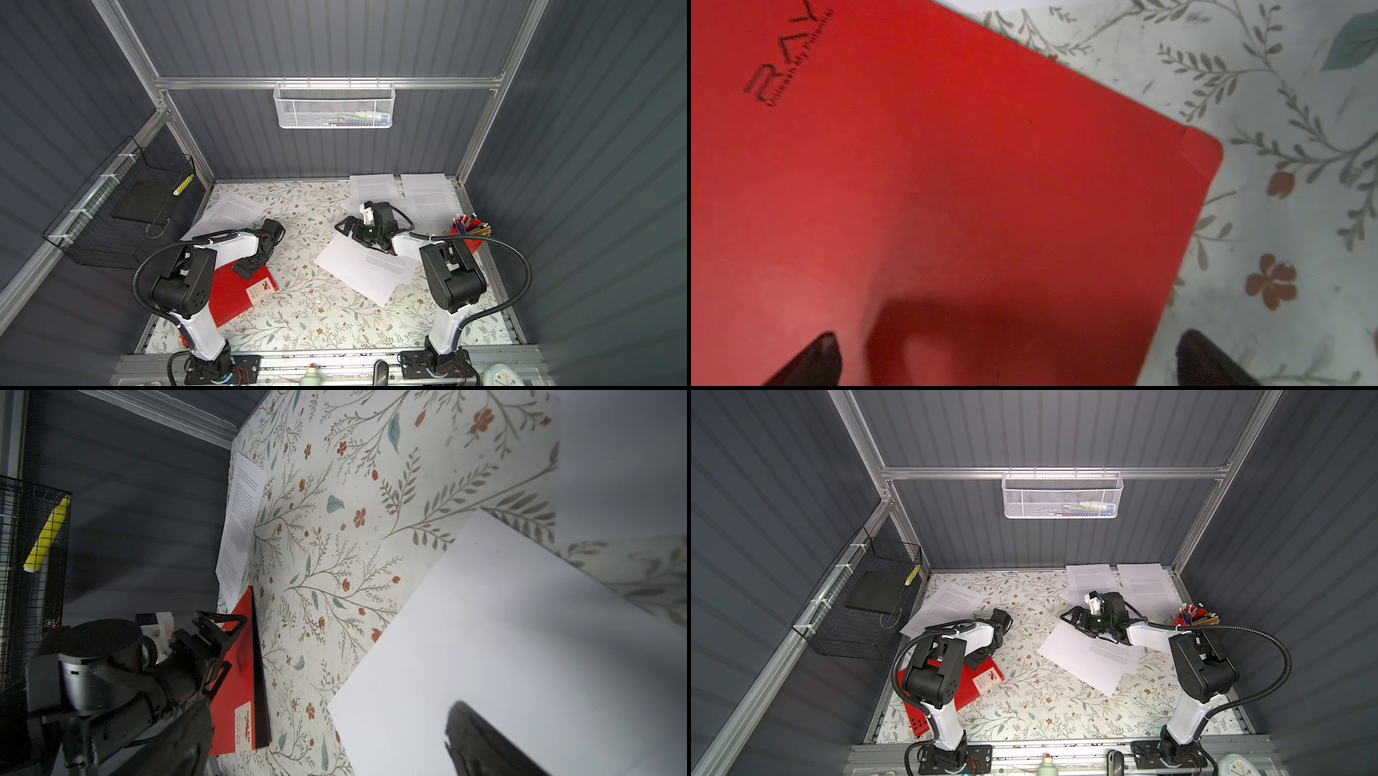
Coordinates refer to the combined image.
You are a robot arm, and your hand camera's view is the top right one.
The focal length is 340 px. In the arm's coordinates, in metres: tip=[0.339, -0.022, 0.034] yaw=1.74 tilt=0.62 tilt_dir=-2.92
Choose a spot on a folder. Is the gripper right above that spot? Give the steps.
Folder: at (836, 177)
Where the gripper would land: (1005, 333)
Error right in the picture ≈ -0.059 m
Error up in the picture ≈ 0.047 m
Picture right, in the arm's axes = (cos(yaw), sin(yaw)) = (cos(1.74), sin(1.74)) = (-0.168, 0.986)
Picture up, in the arm's axes = (-sin(yaw), cos(yaw)) = (-0.986, -0.168)
Move = error right * picture right + error up * picture up = -0.059 * (-0.168, 0.986) + 0.047 * (-0.986, -0.168) = (-0.036, -0.066) m
Target = tip + move = (0.339, -0.022) + (-0.036, -0.066) = (0.303, -0.088) m
Distance to move = sqrt((-0.036)^2 + (-0.066)^2) = 0.075 m
Lined up (within 0.02 m)? 0.075 >= 0.02, so no
